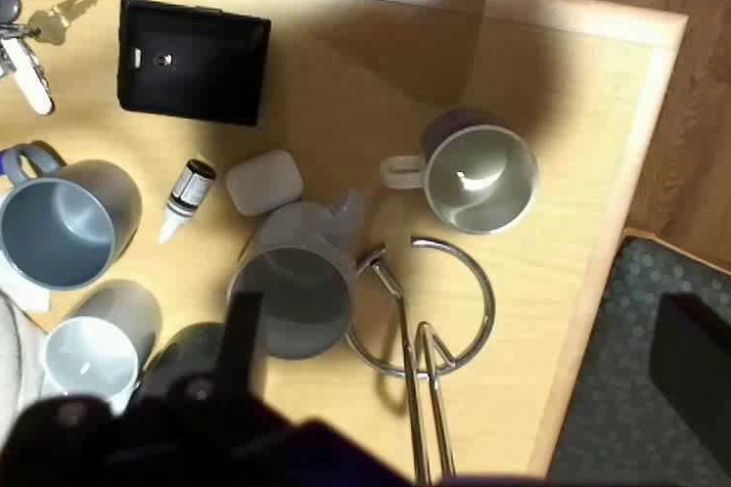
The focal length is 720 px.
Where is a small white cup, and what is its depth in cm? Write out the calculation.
Pixel: (97, 346)
Edges: (60, 322), (145, 360)
Apparent size = √((145 − 60)² + (360 − 322)²) = 93 px
Actual size ≈ 7.8 cm
Distance from the camera = focal length × actual size / apparent size = 720 × 7.8 / 93 = 60.4 cm
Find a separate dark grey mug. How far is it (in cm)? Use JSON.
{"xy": [70, 209], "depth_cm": 60.9}
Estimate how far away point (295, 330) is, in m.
0.535
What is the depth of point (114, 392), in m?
0.583
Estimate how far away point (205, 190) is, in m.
0.593
